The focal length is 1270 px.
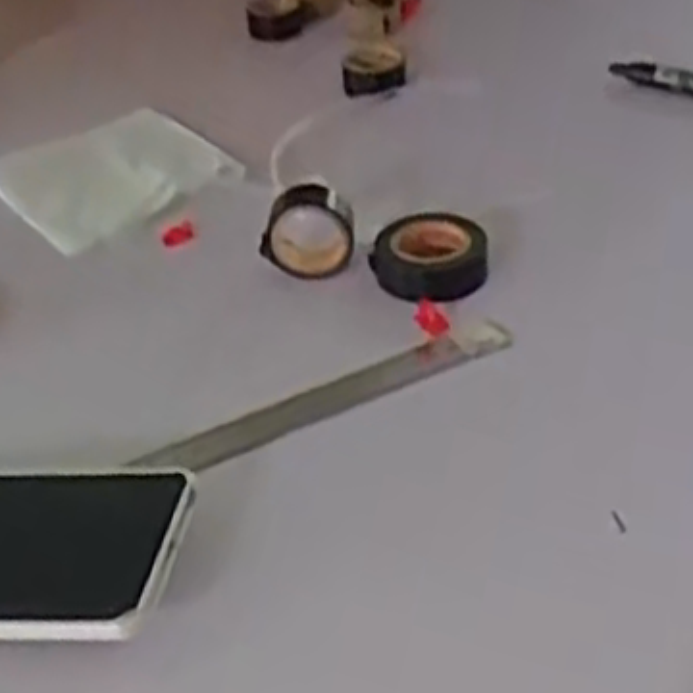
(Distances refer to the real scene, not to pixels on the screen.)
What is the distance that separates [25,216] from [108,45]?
231 mm

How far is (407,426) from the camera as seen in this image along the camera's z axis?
53.2 centimetres

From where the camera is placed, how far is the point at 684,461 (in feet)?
2.98

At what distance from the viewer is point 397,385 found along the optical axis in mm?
537

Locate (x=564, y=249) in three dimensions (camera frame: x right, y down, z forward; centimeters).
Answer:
(13.9, -6.2, 80.5)

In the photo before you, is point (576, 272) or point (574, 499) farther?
point (574, 499)

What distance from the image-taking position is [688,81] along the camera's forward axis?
0.71 meters

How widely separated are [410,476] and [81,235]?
0.23 metres

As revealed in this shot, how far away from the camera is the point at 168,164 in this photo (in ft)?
2.27

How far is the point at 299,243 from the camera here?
602mm

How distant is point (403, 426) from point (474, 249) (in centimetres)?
9.5

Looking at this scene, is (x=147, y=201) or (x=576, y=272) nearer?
(x=147, y=201)

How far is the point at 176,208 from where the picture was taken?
2.156 feet

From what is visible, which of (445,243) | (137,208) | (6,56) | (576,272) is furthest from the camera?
(6,56)

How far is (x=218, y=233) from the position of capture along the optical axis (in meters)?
0.65

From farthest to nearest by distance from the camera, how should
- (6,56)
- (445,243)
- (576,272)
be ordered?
(6,56), (576,272), (445,243)

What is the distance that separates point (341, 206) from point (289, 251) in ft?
0.11

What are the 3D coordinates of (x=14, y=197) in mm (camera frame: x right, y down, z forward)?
(-177, -79, 705)

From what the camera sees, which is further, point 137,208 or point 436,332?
point 137,208

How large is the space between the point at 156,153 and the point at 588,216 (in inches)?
10.38

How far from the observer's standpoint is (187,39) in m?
0.86

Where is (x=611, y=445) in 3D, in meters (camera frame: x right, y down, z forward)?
(0.192, 0.072, 0.904)

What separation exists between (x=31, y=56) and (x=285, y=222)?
382mm
